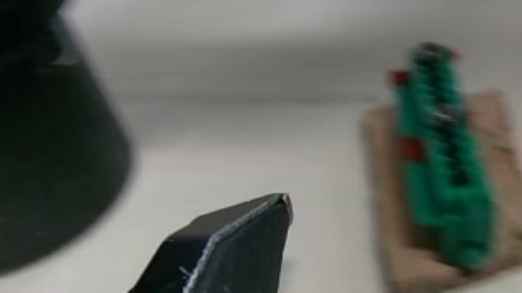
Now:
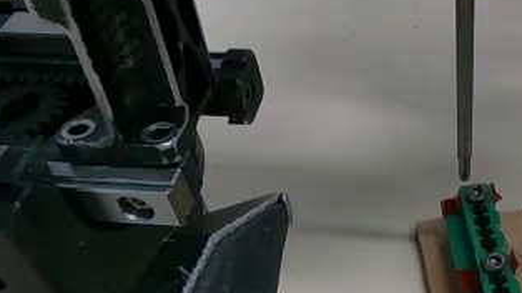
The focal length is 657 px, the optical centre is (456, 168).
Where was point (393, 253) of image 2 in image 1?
[335, 145]
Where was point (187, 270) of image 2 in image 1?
on the gripper
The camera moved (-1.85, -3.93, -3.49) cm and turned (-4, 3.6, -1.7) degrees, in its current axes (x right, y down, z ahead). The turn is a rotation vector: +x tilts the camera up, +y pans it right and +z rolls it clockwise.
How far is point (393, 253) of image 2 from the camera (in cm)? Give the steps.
Match in image 1: (335, 145)
Lens distortion: small
Without the rotation = (335, 145) rotated by (4, -3.6, 1.7) degrees = (292, 94)
Shift in y = 94 − 253 = -159 px
Pixels from centre = 94 − 168 = -74 px
Depth = (focal length × move down − pixels from centre × move ahead) ÷ shift = (657 × (-3.93) − (-74) × (-3.49)) ÷ (-159) = (-2582.01 − 258.26) ÷ (-159) = -2840.27 ÷ (-159) = 17.9 cm
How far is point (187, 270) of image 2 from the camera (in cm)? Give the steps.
Match in image 1: it moves with the camera, so can't triangulate
Depth by eye ≈ 7.0 cm
